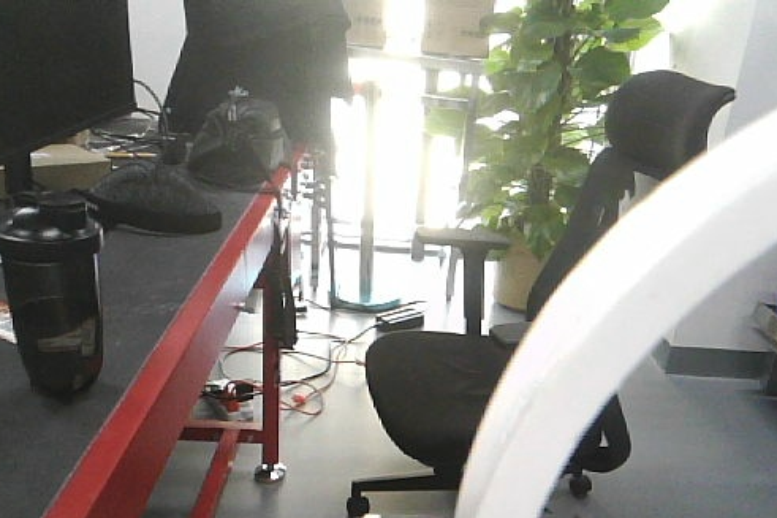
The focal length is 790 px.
Query: How long is the black shaker bottle from one end to the other?
Result: 0.18 m
Query: What's the spatial distance between the cardboard box @ column 60, row 167 and the potted plant @ column 556, row 64?
Result: 1.82 m
